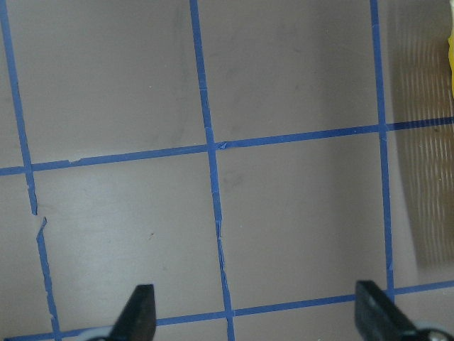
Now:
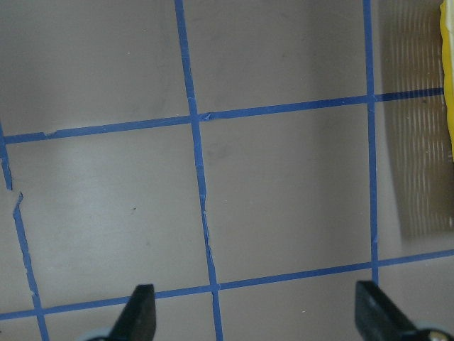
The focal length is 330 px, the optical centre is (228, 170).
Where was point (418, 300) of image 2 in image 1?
hidden
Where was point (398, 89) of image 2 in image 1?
[409, 119]
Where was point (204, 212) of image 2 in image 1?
[220, 237]
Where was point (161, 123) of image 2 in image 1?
[179, 152]
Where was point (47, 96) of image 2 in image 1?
[73, 126]
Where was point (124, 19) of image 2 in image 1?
[146, 55]
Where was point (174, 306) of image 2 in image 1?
[189, 332]
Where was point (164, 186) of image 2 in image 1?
[181, 212]
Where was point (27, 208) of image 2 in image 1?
[50, 232]
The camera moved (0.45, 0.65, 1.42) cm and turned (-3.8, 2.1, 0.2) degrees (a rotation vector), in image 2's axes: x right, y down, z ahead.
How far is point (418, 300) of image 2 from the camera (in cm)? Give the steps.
Match in image 1: hidden, so can't triangulate
Depth ≈ 50.8 cm
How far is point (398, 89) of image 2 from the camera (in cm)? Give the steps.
Match in image 1: (409, 119)
Lens distortion: small
Corrected for the turn = (409, 119) rotated by (3.8, -2.1, -0.2) degrees = (395, 97)
Shift in y = 97 - 89 = 8 px, too small to triangulate
Depth ≈ 44.7 cm
